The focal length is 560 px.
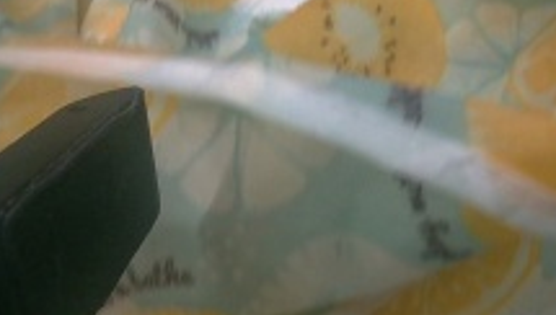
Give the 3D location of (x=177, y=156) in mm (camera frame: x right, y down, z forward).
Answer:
(-18, 0, 110)

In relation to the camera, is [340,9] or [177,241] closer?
[177,241]

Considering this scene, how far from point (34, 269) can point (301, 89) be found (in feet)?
0.150

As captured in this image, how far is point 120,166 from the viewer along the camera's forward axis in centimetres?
8.6

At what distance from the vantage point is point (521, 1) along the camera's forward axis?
141 mm

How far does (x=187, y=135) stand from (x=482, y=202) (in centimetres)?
5.6

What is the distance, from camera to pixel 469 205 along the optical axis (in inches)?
3.49

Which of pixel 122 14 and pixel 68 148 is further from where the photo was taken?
pixel 122 14

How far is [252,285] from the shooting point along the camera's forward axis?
0.109 meters

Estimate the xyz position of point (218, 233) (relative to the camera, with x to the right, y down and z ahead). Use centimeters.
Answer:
(-1.0, 1.4, 10.7)

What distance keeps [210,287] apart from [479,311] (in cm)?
6.2

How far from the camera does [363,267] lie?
103 mm

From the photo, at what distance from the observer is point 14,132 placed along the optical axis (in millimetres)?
119

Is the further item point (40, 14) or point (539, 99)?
point (40, 14)

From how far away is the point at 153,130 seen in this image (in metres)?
0.103

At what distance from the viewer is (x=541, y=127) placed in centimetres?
7.6

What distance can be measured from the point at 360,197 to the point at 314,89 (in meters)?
0.021

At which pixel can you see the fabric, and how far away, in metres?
[337,81], 0.092 metres
